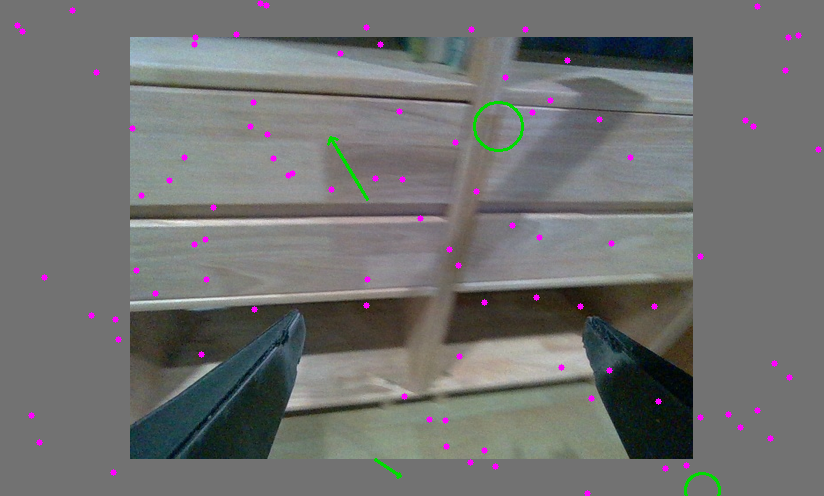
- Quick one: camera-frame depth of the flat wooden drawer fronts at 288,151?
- 0.383 metres
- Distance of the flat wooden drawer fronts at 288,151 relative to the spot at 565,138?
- 0.345 metres
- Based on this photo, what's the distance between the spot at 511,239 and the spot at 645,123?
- 0.234 metres
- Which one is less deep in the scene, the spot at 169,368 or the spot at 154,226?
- The spot at 154,226
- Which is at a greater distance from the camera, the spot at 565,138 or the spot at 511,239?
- The spot at 511,239
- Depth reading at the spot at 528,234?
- 0.552 metres
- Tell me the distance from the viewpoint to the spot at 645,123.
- 0.464 metres
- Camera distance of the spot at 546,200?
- 0.521 metres
